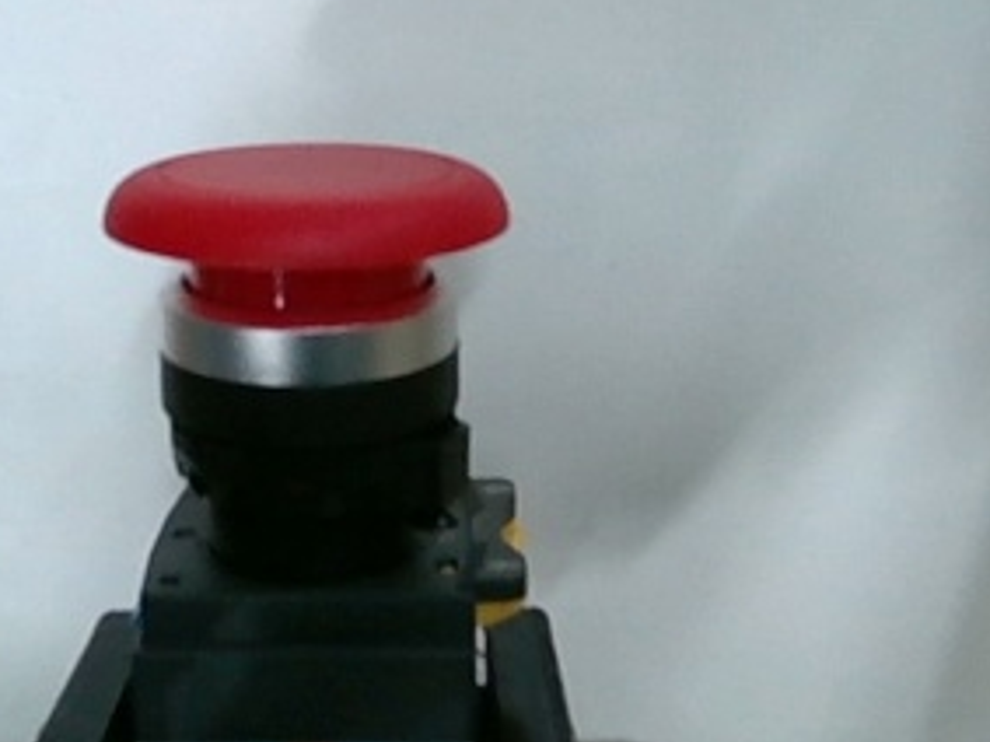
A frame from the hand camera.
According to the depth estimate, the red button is 0.134 m from the camera.
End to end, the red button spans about 0.040 m.
